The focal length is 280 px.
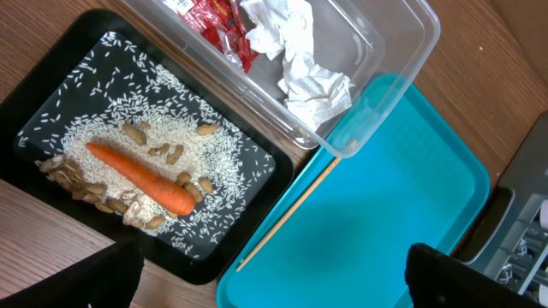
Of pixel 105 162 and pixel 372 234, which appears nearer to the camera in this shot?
pixel 105 162

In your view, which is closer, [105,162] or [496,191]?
[105,162]

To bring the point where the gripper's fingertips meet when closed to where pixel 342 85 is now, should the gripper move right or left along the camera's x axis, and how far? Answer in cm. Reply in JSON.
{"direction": "right", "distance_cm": 8.0}

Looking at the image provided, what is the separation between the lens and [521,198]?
452 millimetres

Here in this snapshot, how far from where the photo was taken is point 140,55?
0.30 m

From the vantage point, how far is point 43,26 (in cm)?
27.8

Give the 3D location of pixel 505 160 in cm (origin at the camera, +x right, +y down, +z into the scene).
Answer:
(41.4, 1.0, 49.4)

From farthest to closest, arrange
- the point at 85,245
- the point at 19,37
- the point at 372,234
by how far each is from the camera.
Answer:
the point at 372,234
the point at 85,245
the point at 19,37

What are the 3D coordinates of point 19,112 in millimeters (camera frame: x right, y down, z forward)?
(-255, -42, 274)

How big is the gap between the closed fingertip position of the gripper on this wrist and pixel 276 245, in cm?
30.2

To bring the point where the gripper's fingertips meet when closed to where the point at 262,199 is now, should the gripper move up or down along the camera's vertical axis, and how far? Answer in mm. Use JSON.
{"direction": "down", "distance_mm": 25}

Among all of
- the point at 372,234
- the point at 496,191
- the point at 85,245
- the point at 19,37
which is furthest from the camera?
the point at 496,191

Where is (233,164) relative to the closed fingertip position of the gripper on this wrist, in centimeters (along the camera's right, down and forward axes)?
(-5.2, -2.1, 25.6)

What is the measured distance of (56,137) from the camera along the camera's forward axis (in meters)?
0.29

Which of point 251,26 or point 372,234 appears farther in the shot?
point 372,234

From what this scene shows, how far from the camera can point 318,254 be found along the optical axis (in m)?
0.40

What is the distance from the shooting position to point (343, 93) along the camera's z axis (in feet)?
1.08

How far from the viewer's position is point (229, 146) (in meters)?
0.35

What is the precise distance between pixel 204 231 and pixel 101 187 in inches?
5.03

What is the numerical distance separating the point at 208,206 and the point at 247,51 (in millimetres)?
192

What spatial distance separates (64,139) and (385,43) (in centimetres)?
40.4

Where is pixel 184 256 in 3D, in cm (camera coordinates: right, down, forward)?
(-11.4, 12.8, 34.9)

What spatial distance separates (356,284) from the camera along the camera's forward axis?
0.43 metres

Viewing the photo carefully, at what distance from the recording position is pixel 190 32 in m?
0.26

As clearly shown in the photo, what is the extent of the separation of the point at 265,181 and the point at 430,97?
11.34 inches

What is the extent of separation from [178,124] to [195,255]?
167mm

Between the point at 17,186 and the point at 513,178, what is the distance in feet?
2.29
